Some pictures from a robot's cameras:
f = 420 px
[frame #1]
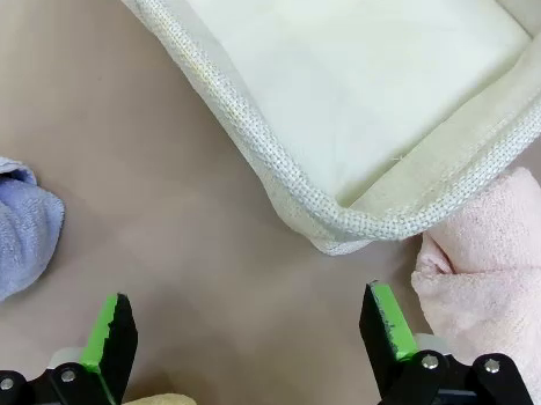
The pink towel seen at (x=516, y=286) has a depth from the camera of six inches.
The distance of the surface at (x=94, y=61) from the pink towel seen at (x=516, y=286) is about eleven inches.
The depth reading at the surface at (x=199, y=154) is ten inches.
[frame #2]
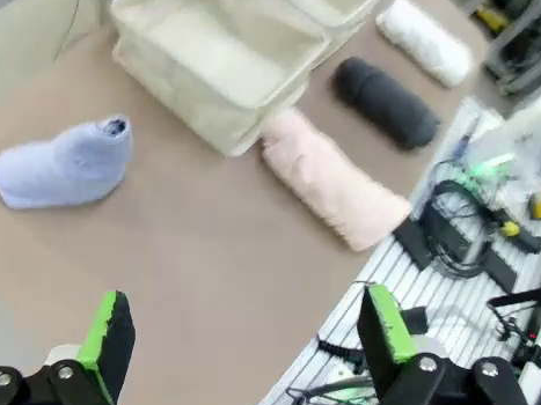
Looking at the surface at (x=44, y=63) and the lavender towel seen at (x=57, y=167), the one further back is the surface at (x=44, y=63).
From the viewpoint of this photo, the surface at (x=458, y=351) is thirty-three inches away.
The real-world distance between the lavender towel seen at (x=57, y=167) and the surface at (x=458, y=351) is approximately thirty-four inches.
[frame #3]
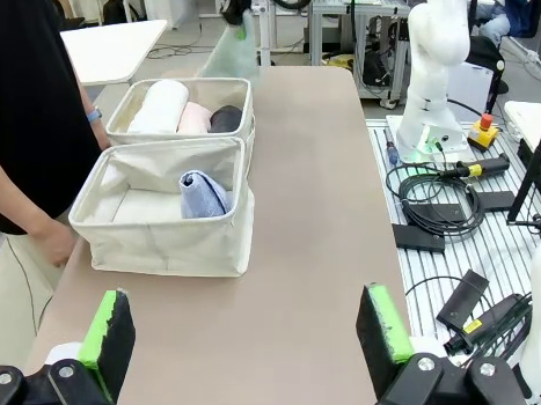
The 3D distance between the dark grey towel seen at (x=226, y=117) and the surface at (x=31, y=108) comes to sixteen inches.
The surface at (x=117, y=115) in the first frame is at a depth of ten inches.
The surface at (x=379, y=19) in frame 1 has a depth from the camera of ten inches.
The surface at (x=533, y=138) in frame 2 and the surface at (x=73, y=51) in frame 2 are thirty-nine inches apart.
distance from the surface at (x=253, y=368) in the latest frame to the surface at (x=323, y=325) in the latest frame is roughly five inches
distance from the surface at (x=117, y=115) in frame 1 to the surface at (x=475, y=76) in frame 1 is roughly nine inches
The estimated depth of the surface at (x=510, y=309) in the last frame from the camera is twenty-nine inches.
